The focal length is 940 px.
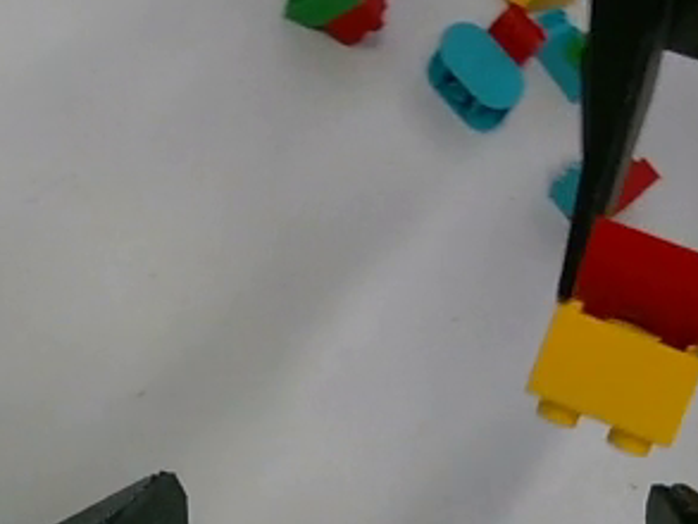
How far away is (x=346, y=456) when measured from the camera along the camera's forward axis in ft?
1.532

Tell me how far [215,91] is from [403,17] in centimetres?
15.8

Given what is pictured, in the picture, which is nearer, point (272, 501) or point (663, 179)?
point (272, 501)

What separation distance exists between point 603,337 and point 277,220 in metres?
0.354

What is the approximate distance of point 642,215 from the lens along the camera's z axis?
0.643 meters

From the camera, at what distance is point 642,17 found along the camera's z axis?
19.7 cm

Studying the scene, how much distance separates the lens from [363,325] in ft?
1.671

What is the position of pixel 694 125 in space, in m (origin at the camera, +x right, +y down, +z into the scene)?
(0.268, -0.107, 0.717)

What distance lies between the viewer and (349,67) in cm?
59.8

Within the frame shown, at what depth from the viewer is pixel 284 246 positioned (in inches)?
20.27

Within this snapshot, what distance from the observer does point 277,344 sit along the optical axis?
1.586 ft

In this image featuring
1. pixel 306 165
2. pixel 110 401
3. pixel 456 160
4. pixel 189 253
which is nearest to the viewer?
pixel 110 401

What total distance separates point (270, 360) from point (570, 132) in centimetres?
29.7

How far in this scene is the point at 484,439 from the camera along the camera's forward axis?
503 mm

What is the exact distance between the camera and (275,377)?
18.67 inches

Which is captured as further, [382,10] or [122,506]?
[382,10]

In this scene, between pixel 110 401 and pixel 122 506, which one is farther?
pixel 110 401

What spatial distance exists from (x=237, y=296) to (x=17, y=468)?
13.7 centimetres

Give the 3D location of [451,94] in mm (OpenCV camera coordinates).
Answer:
(66, -106, 610)

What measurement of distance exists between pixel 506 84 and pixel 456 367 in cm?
18.9

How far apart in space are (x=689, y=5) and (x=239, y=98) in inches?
13.86

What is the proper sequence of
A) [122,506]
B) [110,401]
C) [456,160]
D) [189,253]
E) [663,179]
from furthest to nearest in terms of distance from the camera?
1. [663,179]
2. [456,160]
3. [189,253]
4. [110,401]
5. [122,506]

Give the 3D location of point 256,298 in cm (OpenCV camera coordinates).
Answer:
(-4.7, 2.0, 49.2)
